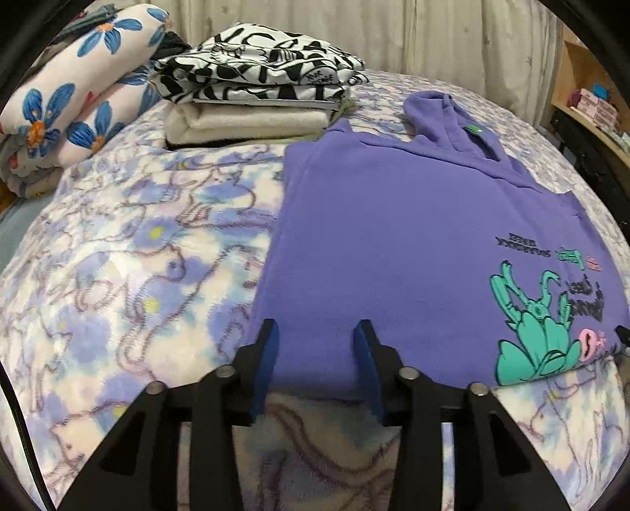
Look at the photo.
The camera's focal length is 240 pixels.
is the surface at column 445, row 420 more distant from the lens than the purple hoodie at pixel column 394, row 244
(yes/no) No
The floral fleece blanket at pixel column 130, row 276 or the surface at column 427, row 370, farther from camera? The floral fleece blanket at pixel column 130, row 276
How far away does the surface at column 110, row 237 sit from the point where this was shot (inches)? 7.0in
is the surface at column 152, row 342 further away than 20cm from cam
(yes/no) No
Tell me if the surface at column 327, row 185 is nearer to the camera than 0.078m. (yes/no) No
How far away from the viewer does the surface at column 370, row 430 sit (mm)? 97mm
